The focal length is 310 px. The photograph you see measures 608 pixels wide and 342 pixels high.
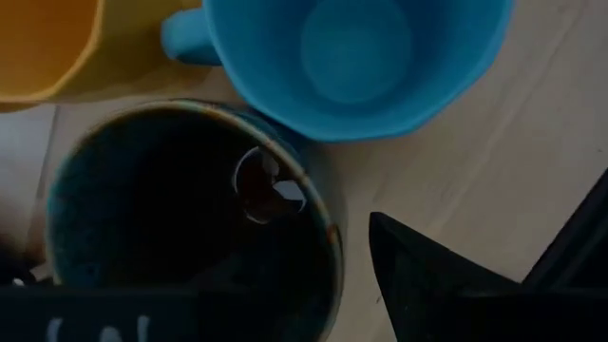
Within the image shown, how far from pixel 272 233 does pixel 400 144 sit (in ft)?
0.422

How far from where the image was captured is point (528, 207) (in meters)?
0.186

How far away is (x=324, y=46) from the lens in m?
0.181

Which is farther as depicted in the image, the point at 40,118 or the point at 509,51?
the point at 40,118

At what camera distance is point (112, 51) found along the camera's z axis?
0.368 feet

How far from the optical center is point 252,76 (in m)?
0.106

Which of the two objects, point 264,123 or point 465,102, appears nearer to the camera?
point 264,123

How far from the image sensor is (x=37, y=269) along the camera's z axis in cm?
23.5

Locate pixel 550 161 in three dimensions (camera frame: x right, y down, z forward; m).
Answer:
(0.144, -0.008, 0.180)

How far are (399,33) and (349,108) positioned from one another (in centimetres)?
5.1

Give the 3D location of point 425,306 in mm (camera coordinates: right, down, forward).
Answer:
(26, 29, 68)

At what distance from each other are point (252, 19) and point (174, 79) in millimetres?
72

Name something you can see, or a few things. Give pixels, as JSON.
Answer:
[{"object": "dark mug", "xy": [190, 218]}]

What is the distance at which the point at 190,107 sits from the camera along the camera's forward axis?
8.7 cm

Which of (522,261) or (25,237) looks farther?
(25,237)

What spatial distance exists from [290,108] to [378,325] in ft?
0.580

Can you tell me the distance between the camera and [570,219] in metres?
0.183

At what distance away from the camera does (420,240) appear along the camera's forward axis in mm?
81
